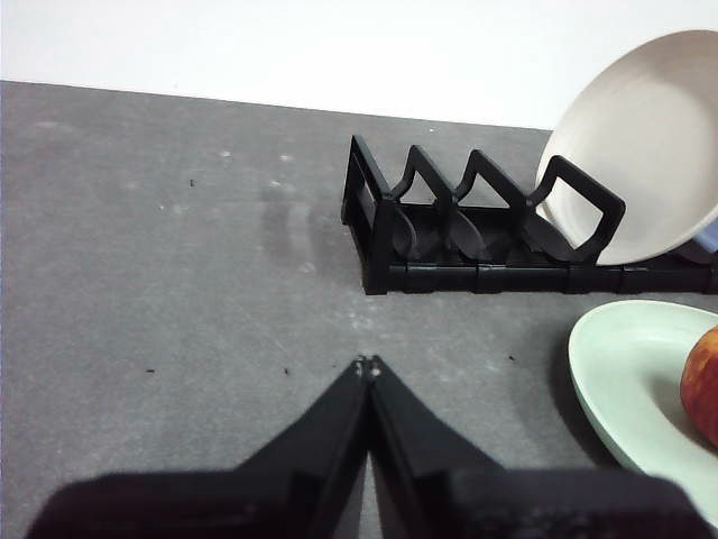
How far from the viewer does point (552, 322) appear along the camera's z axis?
37.1cm

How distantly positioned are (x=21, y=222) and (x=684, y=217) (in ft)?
1.59

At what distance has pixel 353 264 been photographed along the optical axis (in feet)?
1.30

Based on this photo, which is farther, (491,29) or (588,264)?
(491,29)

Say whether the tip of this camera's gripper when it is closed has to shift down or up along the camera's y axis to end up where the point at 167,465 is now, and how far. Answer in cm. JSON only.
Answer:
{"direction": "down", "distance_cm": 6.1}

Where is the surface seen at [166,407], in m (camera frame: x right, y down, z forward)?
(-0.101, 0.069, 0.257)

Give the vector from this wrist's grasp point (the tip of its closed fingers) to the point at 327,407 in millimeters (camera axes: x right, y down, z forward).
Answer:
(-8, 0, -32)

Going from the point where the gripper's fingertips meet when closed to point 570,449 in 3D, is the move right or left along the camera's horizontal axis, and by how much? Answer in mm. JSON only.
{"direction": "right", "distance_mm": 109}

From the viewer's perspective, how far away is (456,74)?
0.74 m

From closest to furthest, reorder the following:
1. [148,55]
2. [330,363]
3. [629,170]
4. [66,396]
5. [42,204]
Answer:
[66,396] < [330,363] < [42,204] < [629,170] < [148,55]

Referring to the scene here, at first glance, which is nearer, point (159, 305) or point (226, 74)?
point (159, 305)

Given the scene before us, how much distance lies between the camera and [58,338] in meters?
0.28

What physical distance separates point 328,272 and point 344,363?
0.10m

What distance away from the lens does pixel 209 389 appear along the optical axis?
0.890 feet

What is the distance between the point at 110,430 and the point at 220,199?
25.2cm

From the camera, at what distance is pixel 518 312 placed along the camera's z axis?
1.231 ft

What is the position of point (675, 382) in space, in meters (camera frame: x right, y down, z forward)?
(0.198, 0.072, 0.329)

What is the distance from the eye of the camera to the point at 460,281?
0.38m

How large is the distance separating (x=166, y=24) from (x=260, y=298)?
0.47 meters

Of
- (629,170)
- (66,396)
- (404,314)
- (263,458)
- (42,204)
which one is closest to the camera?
(263,458)

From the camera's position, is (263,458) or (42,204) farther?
(42,204)

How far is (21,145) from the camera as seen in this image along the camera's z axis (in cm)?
47.9

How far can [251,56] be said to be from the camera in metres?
0.67

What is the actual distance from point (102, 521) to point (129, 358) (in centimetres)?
25.2

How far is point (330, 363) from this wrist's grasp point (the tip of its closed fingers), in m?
0.17

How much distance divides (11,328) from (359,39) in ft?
1.82

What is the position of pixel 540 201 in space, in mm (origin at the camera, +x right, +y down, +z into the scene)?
(160, -64, 474)
